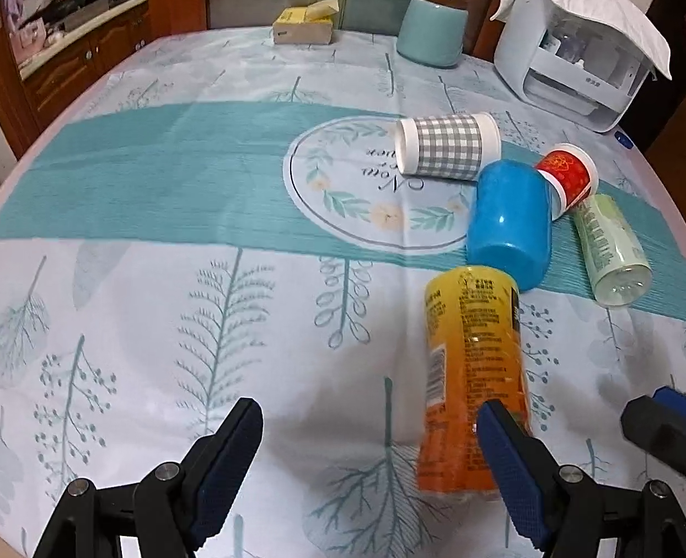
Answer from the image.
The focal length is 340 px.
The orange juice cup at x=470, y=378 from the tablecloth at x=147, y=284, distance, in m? 0.226 m.
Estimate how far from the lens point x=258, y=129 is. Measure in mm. 335 mm.
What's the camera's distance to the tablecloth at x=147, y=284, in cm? 22.5 cm.
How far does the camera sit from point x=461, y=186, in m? 0.315 m.
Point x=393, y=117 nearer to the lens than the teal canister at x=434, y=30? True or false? True.
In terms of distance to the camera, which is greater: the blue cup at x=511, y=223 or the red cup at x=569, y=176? The red cup.
